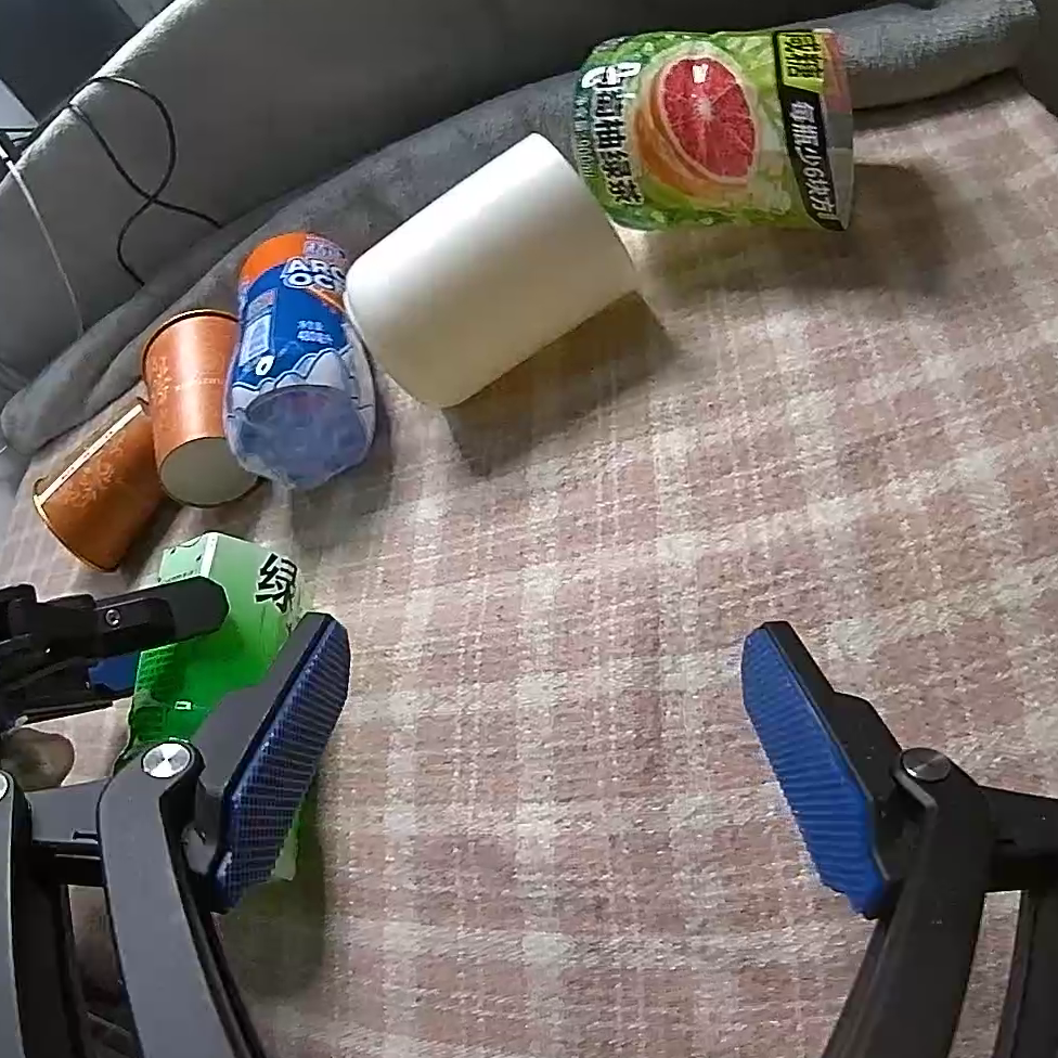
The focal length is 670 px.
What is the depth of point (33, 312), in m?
0.449
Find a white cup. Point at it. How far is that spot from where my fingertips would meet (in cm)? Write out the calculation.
Where the fingertips would meet: at (545, 639), depth ≈ 12.9 cm
White cup: at (514, 257), depth ≈ 21.9 cm
Forward = object depth - fingertip depth = 21.9 - 12.9 = 9.0 cm
Right of the fingertips ≈ -1.0 cm
Down from the fingertips ≈ -10.3 cm
Distance = sqrt(forward^2 + right^2 + down^2) = sqrt(9.0^2 + (-1.0)^2 + (-10.3)^2) = 13.7 cm
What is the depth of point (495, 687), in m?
0.195
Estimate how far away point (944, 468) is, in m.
0.168
